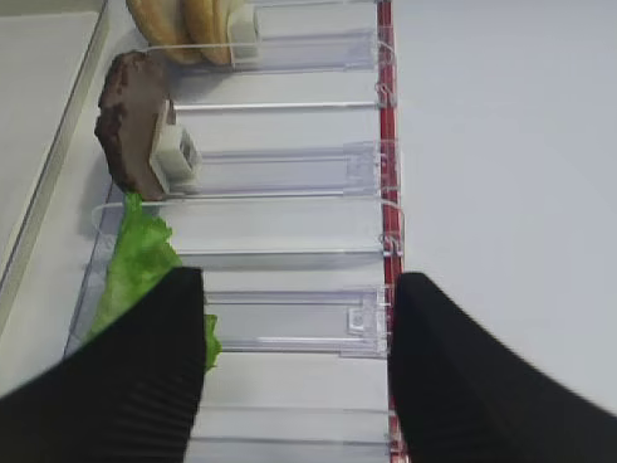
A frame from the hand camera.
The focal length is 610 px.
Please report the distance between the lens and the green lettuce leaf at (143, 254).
283 mm
